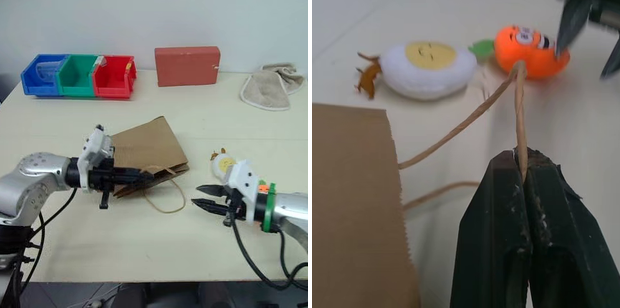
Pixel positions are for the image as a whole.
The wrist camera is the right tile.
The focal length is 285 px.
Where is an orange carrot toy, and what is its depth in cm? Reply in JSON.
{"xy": [530, 47], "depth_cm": 29.5}
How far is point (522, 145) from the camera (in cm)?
8.3
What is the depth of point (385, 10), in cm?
40.8
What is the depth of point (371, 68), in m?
0.272
